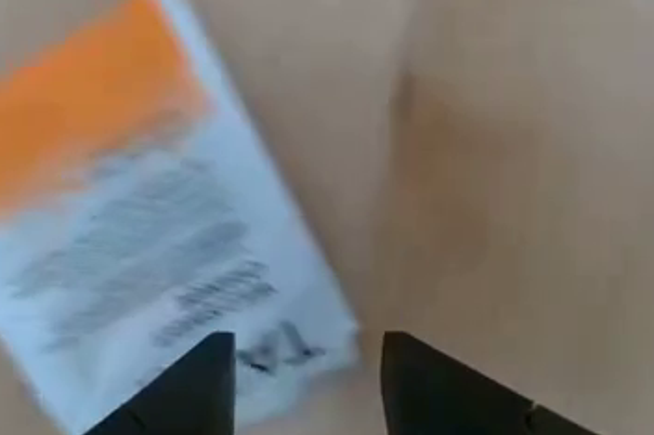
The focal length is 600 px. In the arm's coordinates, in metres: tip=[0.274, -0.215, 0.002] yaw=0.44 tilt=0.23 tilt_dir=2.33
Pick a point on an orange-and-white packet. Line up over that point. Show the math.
Orange-and-white packet: at (91, 184)
Where the gripper would land: (310, 348)
Offset right in the picture ~ -0.041 m
Offset up in the picture ~ 0.033 m
Picture right, in the arm's axes = (cos(yaw), sin(yaw)) = (cos(0.44), sin(0.44)) = (0.905, 0.426)
Picture up, in the arm's axes = (-sin(yaw), cos(yaw)) = (-0.426, 0.905)
Move = offset right * picture right + offset up * picture up = -0.041 * (0.905, 0.426) + 0.033 * (-0.426, 0.905) = (-0.051, 0.012) m
New position = tip + move = (0.274, -0.215) + (-0.051, 0.012) = (0.223, -0.203) m
Distance to move = sqrt((-0.051)**2 + 0.012**2) = 0.052 m
Lined up to begin with (within 0.02 m)? 0.052 >= 0.02, so no
